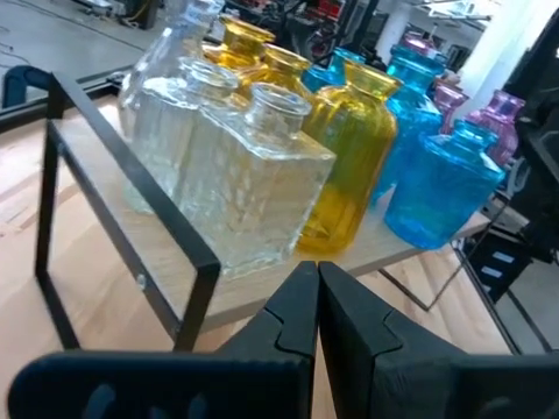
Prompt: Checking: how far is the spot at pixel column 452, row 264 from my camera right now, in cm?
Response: 65.3cm

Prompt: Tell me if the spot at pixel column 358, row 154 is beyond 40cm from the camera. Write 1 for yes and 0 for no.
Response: 0

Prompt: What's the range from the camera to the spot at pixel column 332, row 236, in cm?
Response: 22.9cm

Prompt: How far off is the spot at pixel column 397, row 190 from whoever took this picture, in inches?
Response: 12.1in

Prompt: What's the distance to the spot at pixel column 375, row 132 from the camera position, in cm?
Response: 20.8cm

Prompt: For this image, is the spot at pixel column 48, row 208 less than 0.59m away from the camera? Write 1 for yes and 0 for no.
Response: 1

